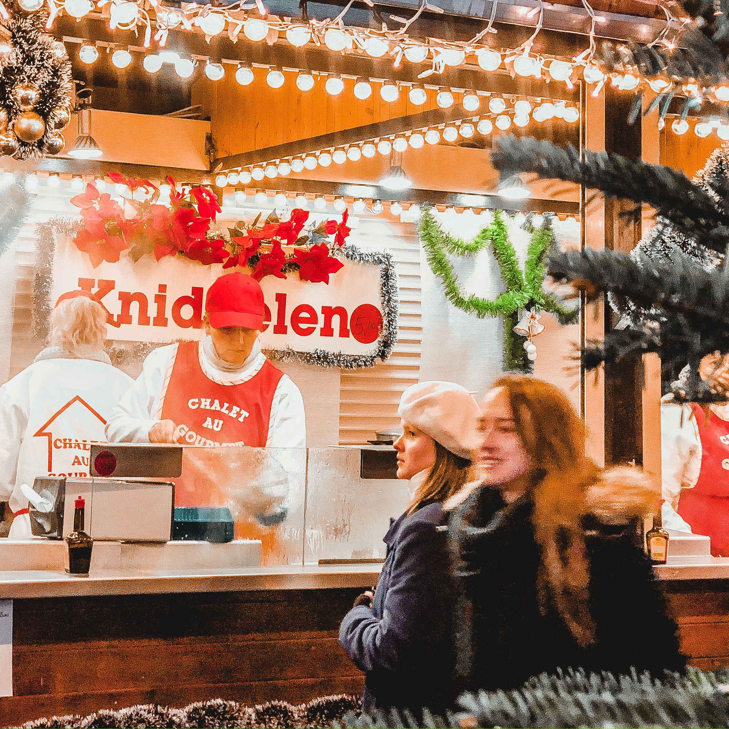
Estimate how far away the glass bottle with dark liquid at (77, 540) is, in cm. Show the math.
Opposite edges: (76, 497), (80, 575)
Real size ≈ 30.4 cm
Apparent size = sqrt((80 - 76)^2 + (575 - 497)^2) = 78 px
Focal length ≈ 1180 px
Depth = focal length * real size / apparent size = 1180 * 30.4 / 78 = 459.9 cm
